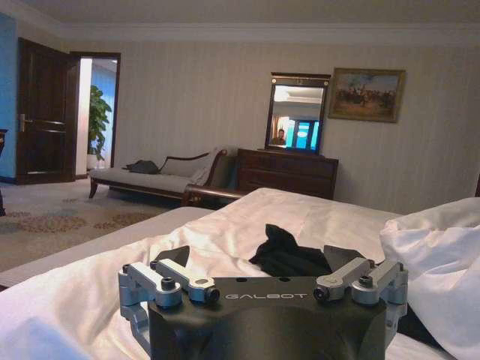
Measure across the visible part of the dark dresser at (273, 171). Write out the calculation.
Actual size: about 110.3 cm
Edges: (238, 168), (335, 178)
Size in the image = sqrt((335 - 238)^2 + (178 - 168)^2) = 98 px
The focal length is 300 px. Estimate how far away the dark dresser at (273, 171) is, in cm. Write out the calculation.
Depth = focal length * actual size / size in the image = 300 * 110.3 / 98 = 337.7 cm
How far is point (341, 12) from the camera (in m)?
3.227
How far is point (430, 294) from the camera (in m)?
0.462
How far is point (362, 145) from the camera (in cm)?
358.6
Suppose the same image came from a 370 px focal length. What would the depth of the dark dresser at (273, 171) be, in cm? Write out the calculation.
Depth = focal length * actual size / size in the image = 370 * 110.3 / 98 = 416.4 cm
